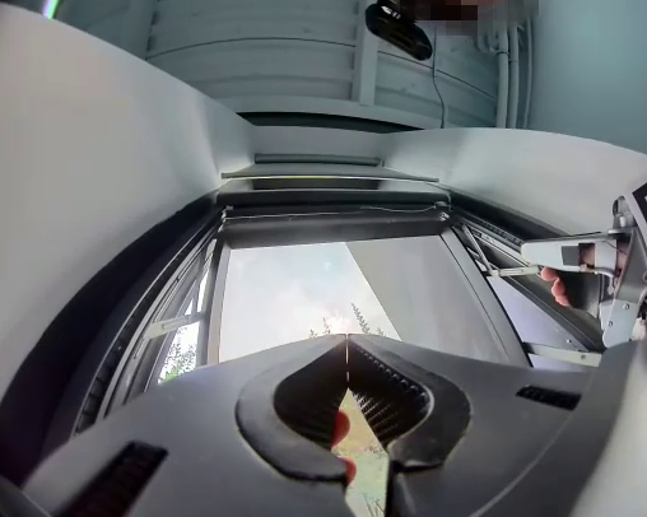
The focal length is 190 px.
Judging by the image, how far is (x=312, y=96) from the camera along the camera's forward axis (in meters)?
1.110

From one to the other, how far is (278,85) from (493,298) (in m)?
1.661

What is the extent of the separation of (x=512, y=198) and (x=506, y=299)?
0.909ft

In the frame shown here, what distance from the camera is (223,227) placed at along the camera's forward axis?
448 mm

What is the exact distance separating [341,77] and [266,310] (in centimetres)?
156.8

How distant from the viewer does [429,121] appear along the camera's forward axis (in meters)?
1.083

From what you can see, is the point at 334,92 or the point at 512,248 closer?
the point at 512,248

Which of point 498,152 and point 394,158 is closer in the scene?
point 498,152

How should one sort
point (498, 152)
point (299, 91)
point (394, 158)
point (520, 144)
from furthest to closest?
point (299, 91)
point (394, 158)
point (498, 152)
point (520, 144)

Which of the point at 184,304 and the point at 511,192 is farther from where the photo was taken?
the point at 511,192

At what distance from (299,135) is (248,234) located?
82.3cm

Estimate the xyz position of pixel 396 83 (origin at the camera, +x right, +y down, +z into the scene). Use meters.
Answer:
(0.527, -1.356, 1.073)

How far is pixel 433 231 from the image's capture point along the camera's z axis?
0.554 m

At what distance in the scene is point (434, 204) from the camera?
52.1 cm

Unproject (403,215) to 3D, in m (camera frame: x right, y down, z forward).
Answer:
(0.227, -0.121, 0.512)

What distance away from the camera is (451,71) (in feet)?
3.273

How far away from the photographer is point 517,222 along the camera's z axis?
13.15 inches

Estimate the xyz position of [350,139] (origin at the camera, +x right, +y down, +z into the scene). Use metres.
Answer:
(0.150, -0.716, 1.023)

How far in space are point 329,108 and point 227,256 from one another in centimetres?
111.3

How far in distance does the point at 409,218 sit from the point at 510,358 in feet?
1.546

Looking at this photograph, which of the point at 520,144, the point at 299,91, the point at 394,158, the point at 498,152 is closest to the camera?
the point at 520,144

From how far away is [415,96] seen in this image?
1128 mm

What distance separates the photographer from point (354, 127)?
1119 millimetres
